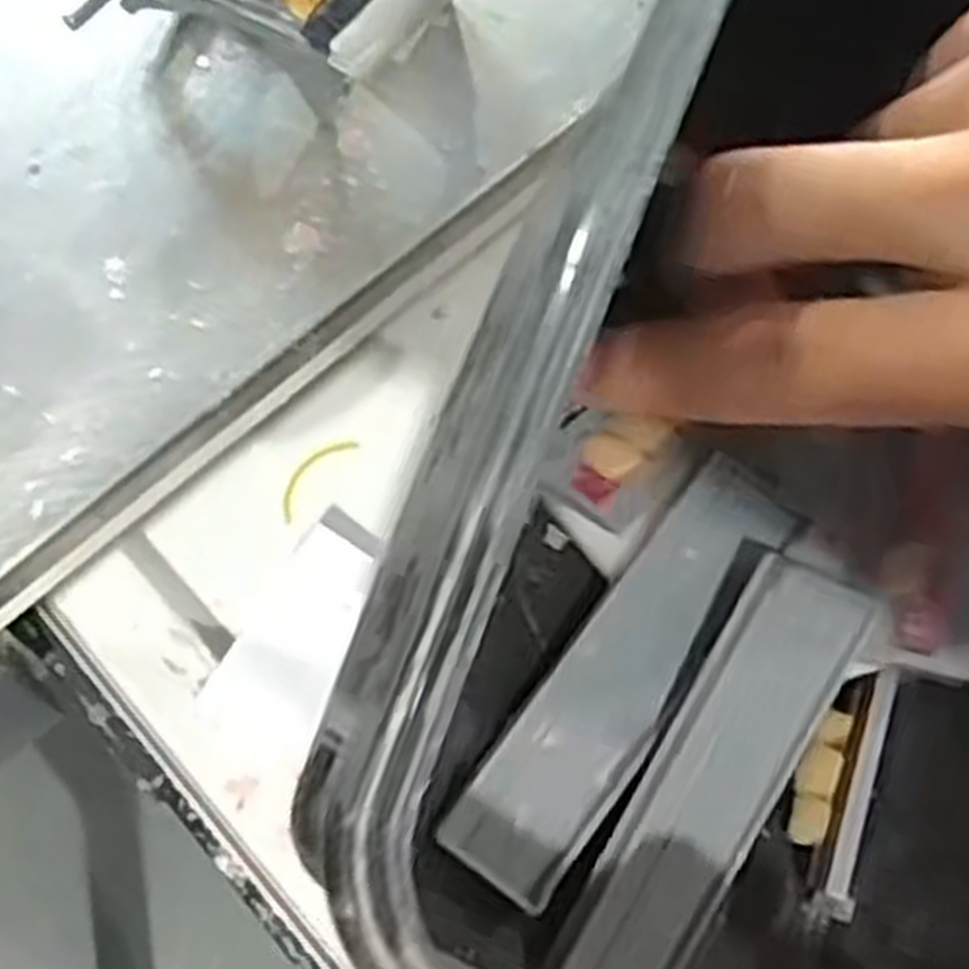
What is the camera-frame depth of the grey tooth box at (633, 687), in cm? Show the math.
Edge pixels: (756, 485), (482, 878)
Actual size parallel to the image plane ≈ 8.2 cm
Size in pixels = √((756 − 482)² + (878 − 485)²) = 479 px
Focal length ≈ 1210 px
Distance = focal length × actual size ÷ size in pixels = 1210 × 8.2 ÷ 479 = 20.7 cm
